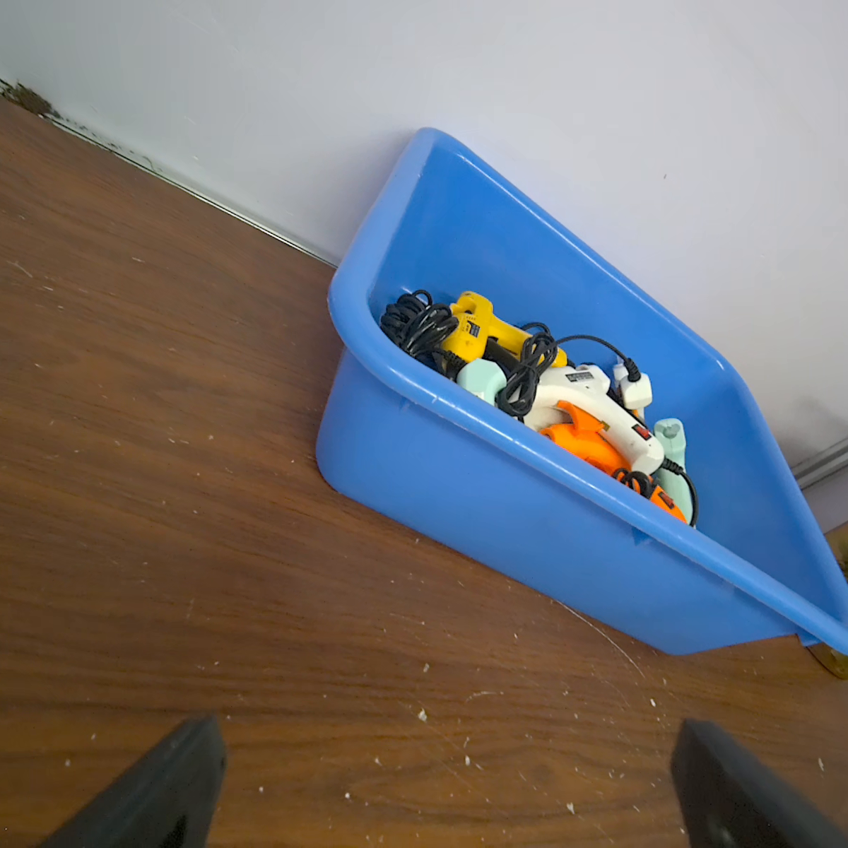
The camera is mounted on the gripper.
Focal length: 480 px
- I want to know the distance between the gripper fingertips and the box near x=495, y=505. Use inches. Roughly is fine.
- 7 inches
